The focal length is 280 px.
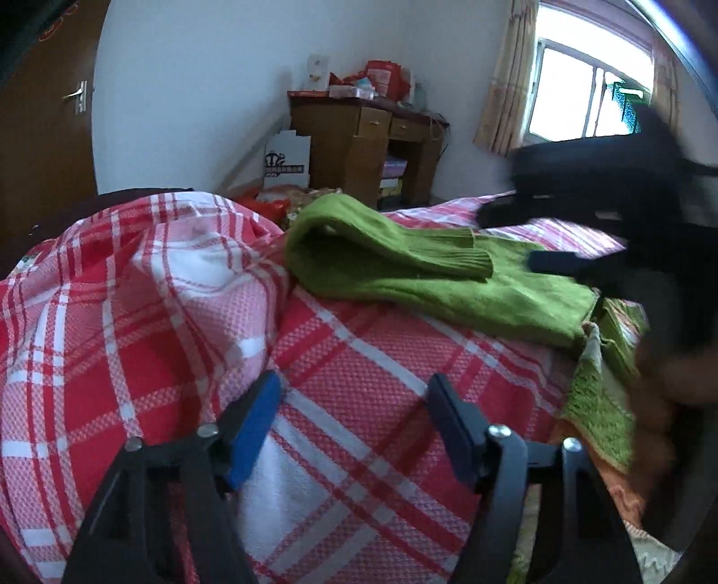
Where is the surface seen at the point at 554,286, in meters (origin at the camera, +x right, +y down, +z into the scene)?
(0.172, -0.017, 0.183)

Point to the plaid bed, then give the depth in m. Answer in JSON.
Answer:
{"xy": [350, 360], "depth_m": 0.122}

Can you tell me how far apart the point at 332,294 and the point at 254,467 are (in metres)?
0.10

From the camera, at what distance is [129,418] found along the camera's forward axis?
7.3 centimetres

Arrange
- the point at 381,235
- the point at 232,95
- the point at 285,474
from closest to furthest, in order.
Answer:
the point at 285,474 < the point at 381,235 < the point at 232,95

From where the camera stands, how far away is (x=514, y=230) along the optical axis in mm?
325

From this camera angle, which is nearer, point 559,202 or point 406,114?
point 559,202

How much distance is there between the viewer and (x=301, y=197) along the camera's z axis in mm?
1351

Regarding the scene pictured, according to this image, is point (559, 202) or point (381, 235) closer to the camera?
point (559, 202)

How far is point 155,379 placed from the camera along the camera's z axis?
8.9 cm

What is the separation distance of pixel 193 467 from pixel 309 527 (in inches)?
1.81

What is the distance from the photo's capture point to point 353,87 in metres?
1.08

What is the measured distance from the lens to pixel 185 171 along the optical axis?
3.729 feet

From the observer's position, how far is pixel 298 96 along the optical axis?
1.25 metres

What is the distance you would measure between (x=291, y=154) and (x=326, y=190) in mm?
374

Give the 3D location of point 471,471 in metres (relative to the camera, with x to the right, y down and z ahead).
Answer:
(0.034, 0.047, 0.062)

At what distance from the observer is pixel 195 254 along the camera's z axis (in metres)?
0.15

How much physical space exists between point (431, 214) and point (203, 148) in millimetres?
1406
